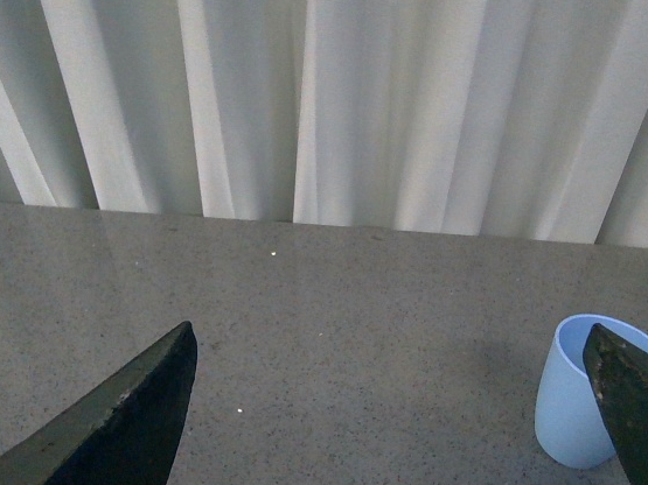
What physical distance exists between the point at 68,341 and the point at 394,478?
0.34 m

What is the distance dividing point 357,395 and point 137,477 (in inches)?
13.95

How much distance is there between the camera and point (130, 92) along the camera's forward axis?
59.5 centimetres

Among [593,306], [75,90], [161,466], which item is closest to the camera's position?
[161,466]

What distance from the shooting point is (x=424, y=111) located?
562 millimetres

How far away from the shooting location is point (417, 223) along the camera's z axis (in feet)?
2.14

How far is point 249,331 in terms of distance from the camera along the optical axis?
48.4 centimetres

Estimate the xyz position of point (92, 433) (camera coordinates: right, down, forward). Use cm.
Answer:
(-3.3, 2.7, 6.7)

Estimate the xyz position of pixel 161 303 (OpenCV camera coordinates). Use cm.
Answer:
(-17.9, 6.8, 52.2)

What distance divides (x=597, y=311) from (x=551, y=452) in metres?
0.22

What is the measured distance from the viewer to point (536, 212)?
63.8 centimetres

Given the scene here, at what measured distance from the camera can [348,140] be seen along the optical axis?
0.59 m

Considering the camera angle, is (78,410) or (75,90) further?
(75,90)

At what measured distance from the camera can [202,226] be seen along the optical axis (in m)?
0.67

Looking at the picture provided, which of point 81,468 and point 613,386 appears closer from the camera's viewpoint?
point 81,468

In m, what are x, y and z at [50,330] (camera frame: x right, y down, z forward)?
(-0.279, 0.090, 0.484)

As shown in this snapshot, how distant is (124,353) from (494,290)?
1.337 feet

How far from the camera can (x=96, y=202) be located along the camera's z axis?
735 millimetres

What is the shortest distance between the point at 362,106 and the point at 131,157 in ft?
1.04

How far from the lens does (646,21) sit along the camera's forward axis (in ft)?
1.53

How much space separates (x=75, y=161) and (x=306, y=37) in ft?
1.31

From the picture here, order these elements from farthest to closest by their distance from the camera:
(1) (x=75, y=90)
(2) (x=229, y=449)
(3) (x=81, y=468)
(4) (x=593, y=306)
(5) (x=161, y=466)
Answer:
(1) (x=75, y=90)
(4) (x=593, y=306)
(2) (x=229, y=449)
(5) (x=161, y=466)
(3) (x=81, y=468)

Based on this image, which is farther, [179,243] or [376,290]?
[179,243]
